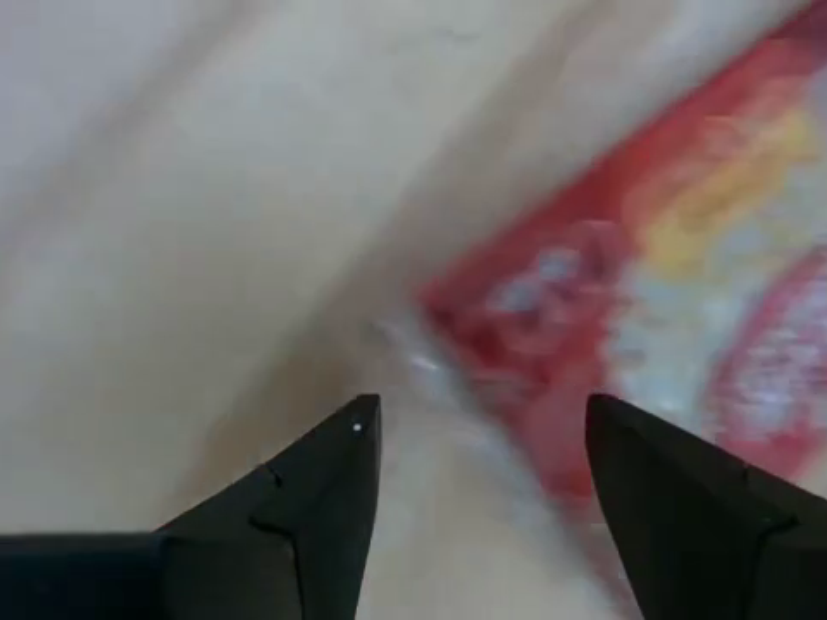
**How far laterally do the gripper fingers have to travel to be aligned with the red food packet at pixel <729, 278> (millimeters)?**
Right 64 mm.

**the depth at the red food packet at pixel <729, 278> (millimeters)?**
137 mm.

